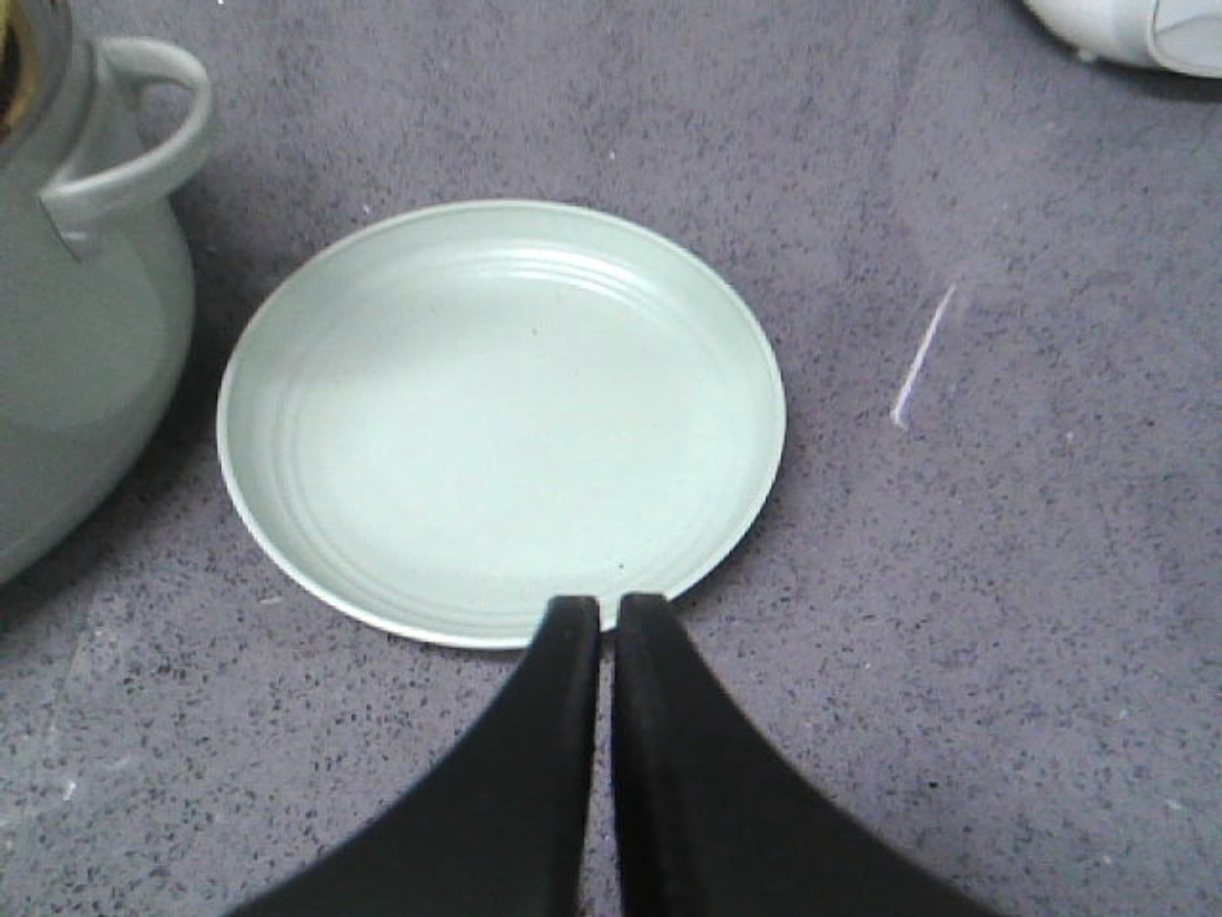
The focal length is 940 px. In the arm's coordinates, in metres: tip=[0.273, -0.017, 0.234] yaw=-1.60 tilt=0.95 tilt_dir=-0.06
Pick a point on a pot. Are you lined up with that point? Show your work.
Pot: pixel (96, 262)
Going straight down, the gripper lands at: (571, 880)
Offset right in the image: about -0.143 m
Offset up in the image: about 0.149 m
Image right, in the arm's axes = (cos(yaw), sin(yaw)) = (cos(-1.60), sin(-1.60)) = (-0.029, -1.000)
Image up, in the arm's axes = (-sin(yaw), cos(yaw)) = (1.000, -0.029)
Move = offset right * image right + offset up * image up = -0.143 * (-0.029, -1.000) + 0.149 * (1.000, -0.029) = (0.153, 0.139) m
Goal = tip + move = (0.273, -0.017) + (0.153, 0.139) = (0.426, 0.122) m
Length of the move = sqrt(0.153^2 + 0.139^2) = 0.207 m
Lined up (within 0.02 m)? 0.207 >= 0.02, so no
